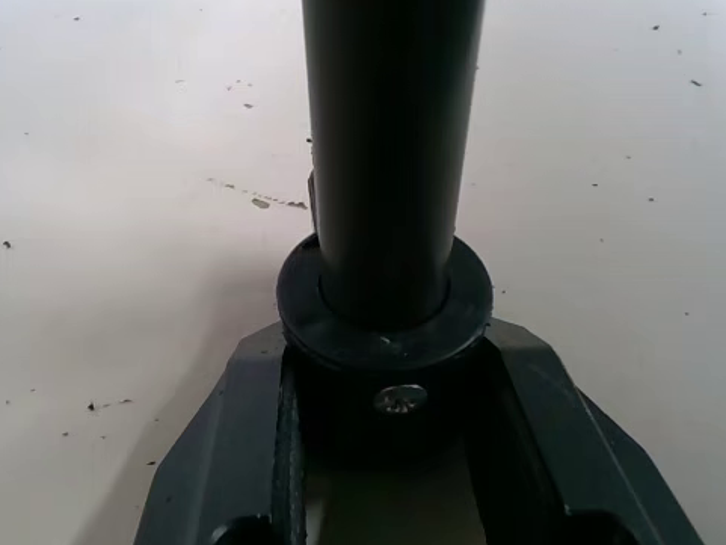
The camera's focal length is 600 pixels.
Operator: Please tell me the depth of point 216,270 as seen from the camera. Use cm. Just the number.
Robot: 12.2
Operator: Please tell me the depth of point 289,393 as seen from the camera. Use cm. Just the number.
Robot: 7.2
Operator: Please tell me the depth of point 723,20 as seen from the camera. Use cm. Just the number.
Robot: 21.7
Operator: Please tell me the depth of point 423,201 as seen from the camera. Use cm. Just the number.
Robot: 6.5
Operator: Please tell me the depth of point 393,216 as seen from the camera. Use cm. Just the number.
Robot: 6.5
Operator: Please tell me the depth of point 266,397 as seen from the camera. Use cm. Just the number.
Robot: 6.8
